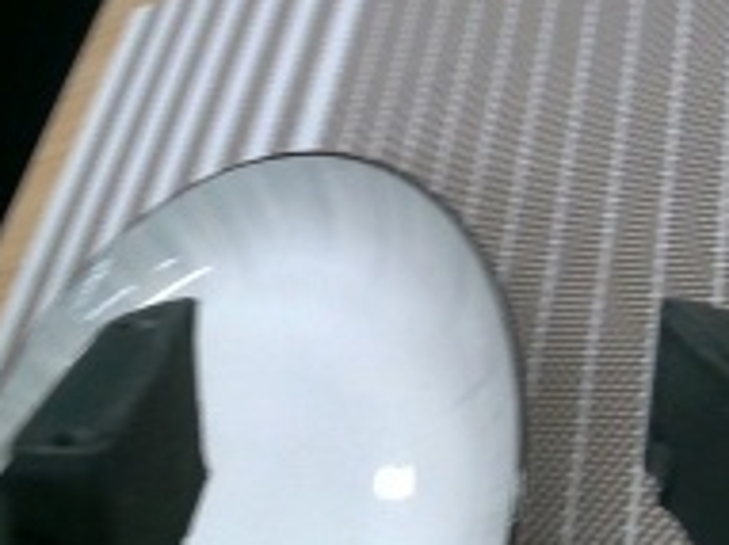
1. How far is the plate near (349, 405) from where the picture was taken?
roughly 8.2 in
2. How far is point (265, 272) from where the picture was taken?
roughly 9.5 in
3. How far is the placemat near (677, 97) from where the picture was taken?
roughly 7.9 in
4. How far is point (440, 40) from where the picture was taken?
roughly 10.3 in
